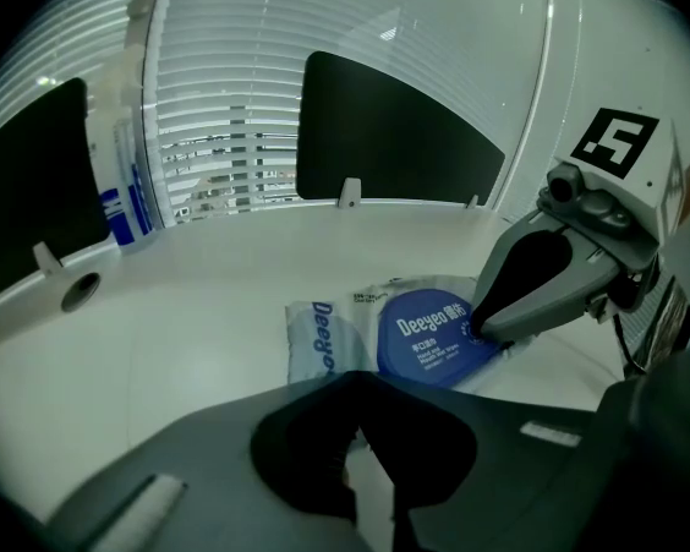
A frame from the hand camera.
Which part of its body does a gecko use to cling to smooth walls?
A gecko clings to smooth walls with its specialised toe pads.
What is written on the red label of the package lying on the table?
The label is blue; it reads "Deeyeo".
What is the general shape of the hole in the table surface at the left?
Round, appearing oval
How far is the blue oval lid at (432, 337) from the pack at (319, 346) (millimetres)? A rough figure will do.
78
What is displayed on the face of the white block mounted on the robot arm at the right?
It displays a square black-and-white marker.
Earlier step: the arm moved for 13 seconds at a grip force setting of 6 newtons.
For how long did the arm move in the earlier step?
The arm moved for 13 seconds.
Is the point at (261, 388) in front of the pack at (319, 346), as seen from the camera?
yes
